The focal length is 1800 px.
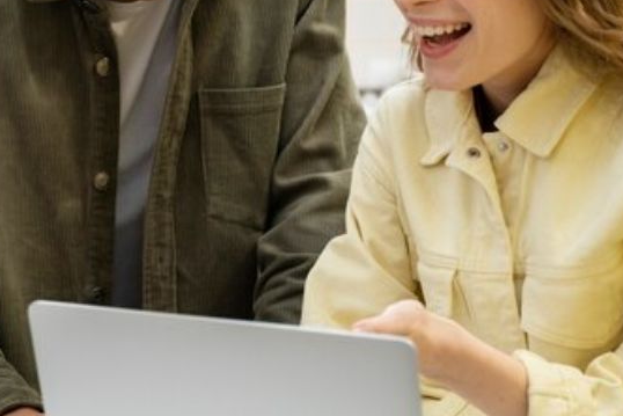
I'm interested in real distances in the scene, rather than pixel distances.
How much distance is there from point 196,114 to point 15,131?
0.19 m

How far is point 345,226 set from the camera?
1846 millimetres

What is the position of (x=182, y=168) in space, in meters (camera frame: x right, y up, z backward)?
(-0.14, 0.04, -1.94)

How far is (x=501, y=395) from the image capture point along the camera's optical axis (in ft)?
4.41

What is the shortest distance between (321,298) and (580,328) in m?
0.26

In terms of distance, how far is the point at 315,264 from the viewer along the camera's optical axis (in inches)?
66.9

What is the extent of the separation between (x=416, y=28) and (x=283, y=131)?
511mm

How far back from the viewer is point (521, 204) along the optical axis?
1.48 meters

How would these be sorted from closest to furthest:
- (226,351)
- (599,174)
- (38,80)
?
(226,351) → (599,174) → (38,80)

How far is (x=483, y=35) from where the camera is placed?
146 cm

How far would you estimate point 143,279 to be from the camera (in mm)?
1949

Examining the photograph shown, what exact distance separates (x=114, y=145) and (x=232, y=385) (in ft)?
2.43

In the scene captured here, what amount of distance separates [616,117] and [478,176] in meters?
0.12

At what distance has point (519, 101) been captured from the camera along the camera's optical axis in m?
1.46

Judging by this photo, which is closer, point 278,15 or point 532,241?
point 532,241

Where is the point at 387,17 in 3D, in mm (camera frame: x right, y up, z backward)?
(159, 400, -3788)

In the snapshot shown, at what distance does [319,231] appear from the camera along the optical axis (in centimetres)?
189

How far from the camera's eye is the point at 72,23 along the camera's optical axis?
6.17 feet

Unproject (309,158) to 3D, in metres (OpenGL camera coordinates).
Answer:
(0.00, 0.05, -1.95)

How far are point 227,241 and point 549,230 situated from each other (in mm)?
578

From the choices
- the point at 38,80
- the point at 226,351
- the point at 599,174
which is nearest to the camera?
the point at 226,351

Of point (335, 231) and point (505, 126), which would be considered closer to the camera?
point (505, 126)
